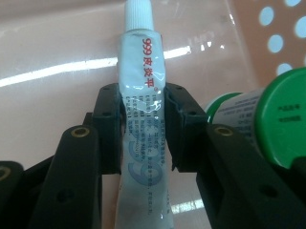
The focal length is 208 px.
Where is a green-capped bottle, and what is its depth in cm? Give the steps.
Location: (295, 114)
Endpoints: (268, 86), (280, 166)
Size in pixels = √((280 − 268)² + (166 − 86)²) = 81 px
Physical size ≈ 2.5 cm
Distance = focal length × physical size / size in pixels = 208 × 2.5 / 81 = 6.4 cm
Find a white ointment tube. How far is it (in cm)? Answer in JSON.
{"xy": [141, 86], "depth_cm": 9.1}
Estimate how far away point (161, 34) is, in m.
0.121
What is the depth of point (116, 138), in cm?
8.0
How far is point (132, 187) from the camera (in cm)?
9.1
